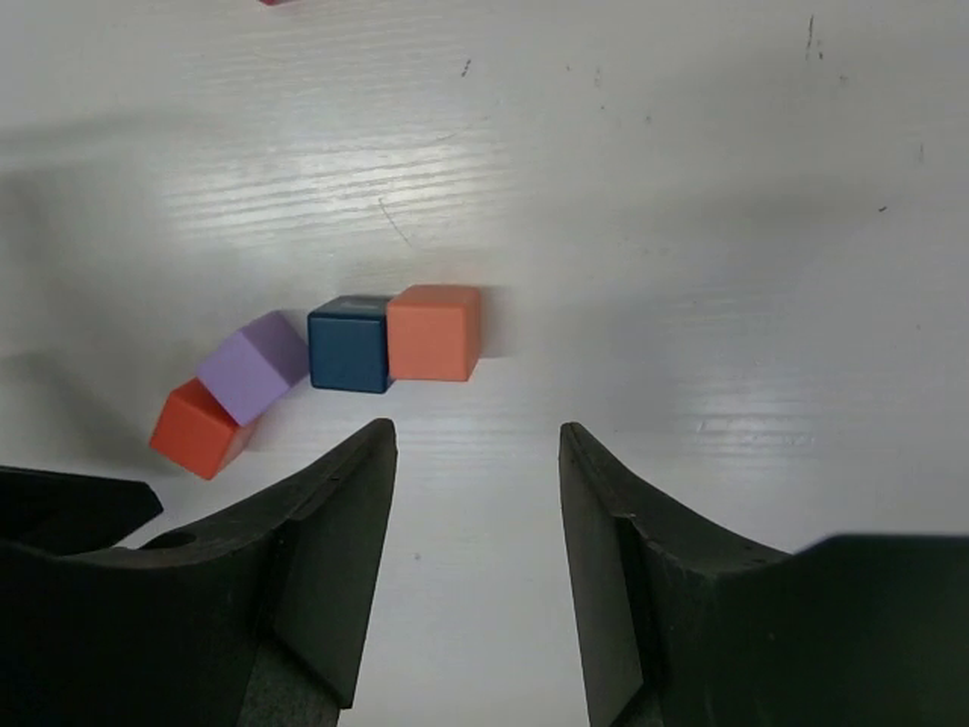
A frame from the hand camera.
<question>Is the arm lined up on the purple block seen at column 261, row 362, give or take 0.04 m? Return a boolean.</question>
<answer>False</answer>
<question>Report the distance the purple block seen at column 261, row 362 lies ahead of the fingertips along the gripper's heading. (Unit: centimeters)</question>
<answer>Approx. 6.1 cm.</answer>
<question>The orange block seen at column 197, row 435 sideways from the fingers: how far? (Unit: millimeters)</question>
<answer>115 mm left, approximately.</answer>
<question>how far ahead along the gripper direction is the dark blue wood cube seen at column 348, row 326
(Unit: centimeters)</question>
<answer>About 6.6 cm along the axis.</answer>
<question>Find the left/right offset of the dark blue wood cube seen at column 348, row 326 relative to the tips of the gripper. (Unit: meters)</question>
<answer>Close to 0.049 m left.</answer>
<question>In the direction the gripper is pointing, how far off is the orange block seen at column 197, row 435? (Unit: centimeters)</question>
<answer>I'd say 4.7 cm.</answer>
